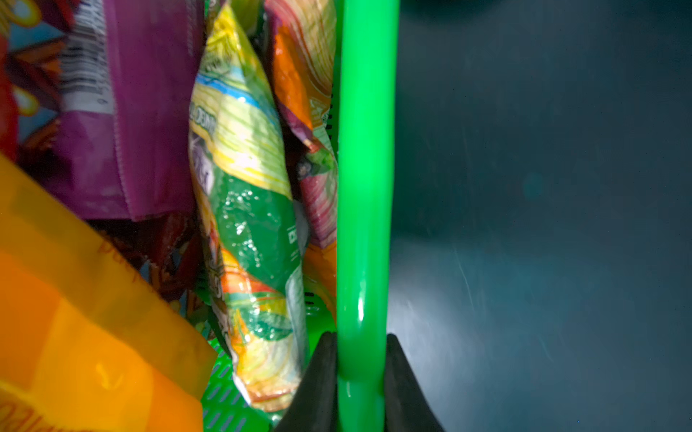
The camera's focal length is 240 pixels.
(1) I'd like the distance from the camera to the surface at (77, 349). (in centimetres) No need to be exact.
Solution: 7 centimetres.
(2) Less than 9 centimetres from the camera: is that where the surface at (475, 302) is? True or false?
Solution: False.
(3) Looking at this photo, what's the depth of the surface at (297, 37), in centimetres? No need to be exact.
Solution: 9 centimetres.
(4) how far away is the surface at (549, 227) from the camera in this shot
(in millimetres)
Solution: 148 millimetres.
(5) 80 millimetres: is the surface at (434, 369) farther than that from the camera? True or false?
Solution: True.
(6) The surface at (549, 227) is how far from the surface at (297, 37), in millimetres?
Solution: 168 millimetres.
